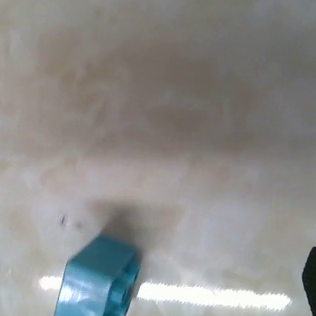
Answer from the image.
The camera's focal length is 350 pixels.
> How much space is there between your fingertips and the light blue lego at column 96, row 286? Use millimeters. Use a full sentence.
The gap from the gripper tips to the light blue lego at column 96, row 286 is around 45 millimeters.
